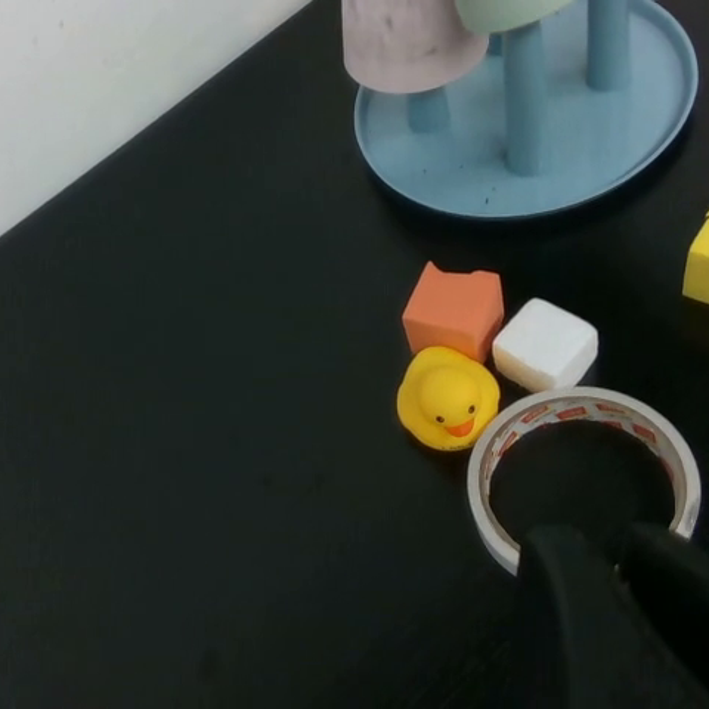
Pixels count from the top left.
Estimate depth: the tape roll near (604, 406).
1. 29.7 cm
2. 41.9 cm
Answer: 2.
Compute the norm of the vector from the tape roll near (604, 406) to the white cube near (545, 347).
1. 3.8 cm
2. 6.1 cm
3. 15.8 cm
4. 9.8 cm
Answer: 1.
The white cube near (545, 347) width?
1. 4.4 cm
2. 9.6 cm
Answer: 1.
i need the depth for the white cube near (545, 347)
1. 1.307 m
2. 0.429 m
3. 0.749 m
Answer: 2.
